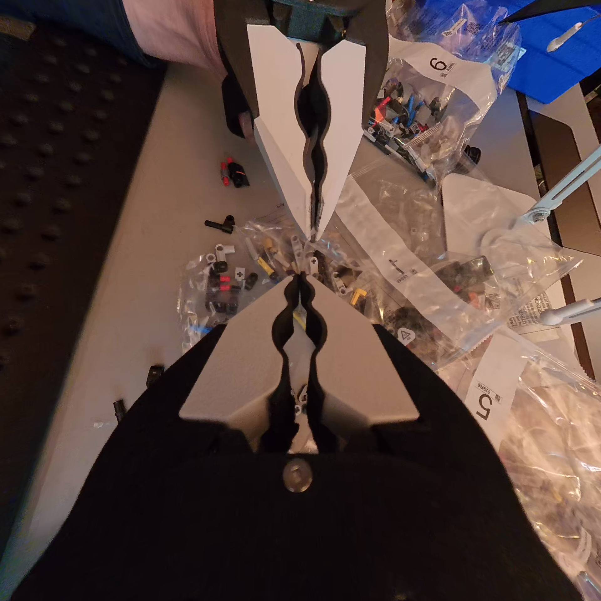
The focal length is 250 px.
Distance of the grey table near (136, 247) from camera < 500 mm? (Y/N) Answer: Y
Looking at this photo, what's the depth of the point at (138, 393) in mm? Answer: 180
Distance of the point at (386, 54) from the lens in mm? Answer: 137
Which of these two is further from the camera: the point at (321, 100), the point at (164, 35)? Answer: point at (164, 35)
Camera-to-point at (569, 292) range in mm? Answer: 325
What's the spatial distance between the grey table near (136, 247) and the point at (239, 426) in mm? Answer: 200
